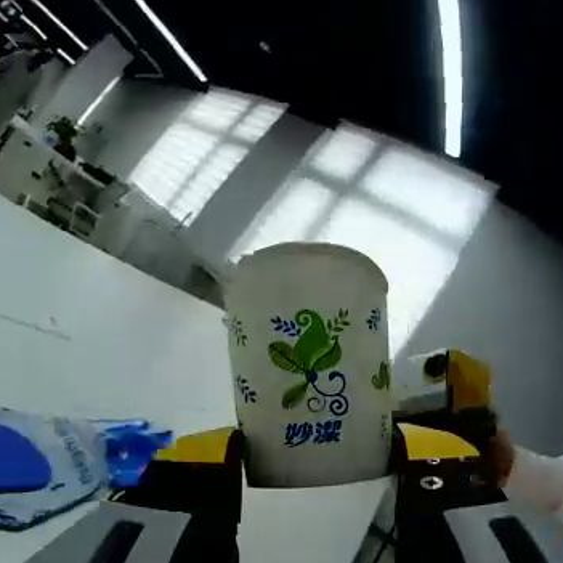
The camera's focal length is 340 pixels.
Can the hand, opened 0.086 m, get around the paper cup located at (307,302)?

yes

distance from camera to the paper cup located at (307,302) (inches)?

about 3.9 in

